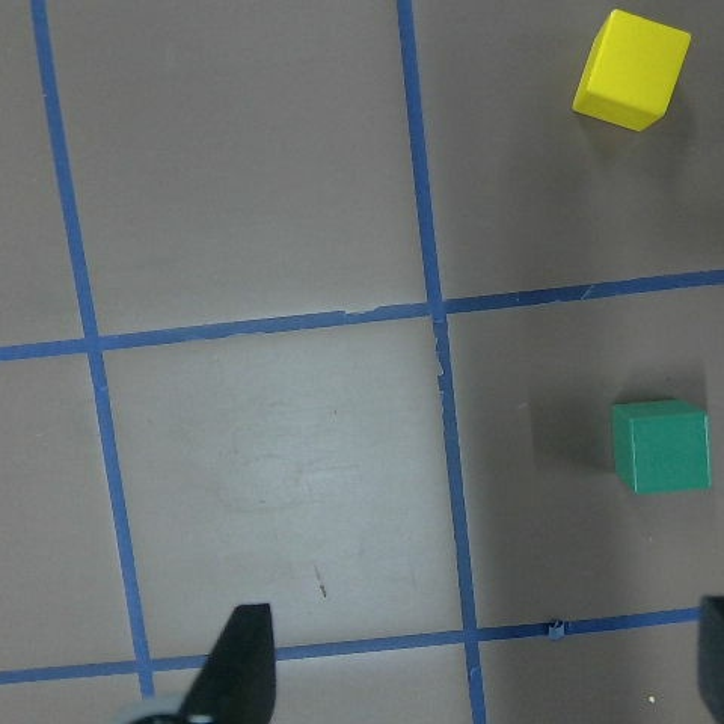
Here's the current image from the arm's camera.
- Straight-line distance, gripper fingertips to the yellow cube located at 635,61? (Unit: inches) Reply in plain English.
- The distance from the fingertips to the yellow cube located at 635,61 is 14.1 inches.
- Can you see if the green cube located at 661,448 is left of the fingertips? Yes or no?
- no
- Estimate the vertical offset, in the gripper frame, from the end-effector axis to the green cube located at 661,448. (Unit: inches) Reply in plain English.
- The TCP, moving up or down in gripper coordinates to center on the green cube located at 661,448, needs to go 1.0 inches down.
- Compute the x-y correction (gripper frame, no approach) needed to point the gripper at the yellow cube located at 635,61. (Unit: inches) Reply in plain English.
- Aligning the claw with the yellow cube located at 635,61 in gripper coordinates takes 4.2 inches right and 8.1 inches up.
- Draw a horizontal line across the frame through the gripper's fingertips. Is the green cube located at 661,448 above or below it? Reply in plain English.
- The green cube located at 661,448 appears above the gripper's fingertips in the frame.
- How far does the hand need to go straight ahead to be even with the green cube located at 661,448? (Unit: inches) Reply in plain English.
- For the fingertips to be even with the green cube located at 661,448, the arm must advance 10.9 inches.
